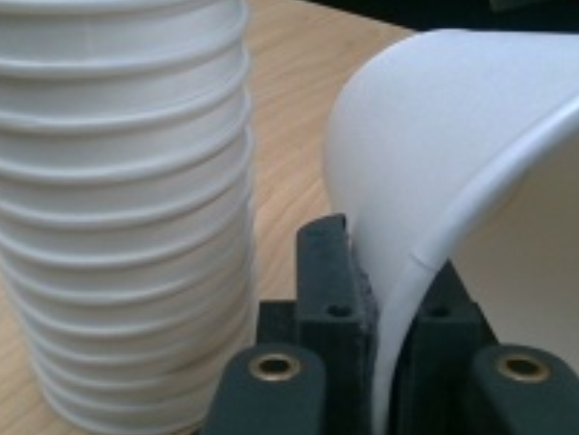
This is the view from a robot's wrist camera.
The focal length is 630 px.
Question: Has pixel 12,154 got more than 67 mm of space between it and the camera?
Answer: Yep.

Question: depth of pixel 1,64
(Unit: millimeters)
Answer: 143 mm.

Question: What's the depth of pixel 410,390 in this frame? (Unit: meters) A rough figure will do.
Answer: 0.08 m.

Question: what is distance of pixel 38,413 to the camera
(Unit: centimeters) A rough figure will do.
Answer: 23 cm.

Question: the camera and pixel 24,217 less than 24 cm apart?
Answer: Yep.

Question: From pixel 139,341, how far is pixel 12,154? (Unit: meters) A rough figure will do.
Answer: 0.07 m.

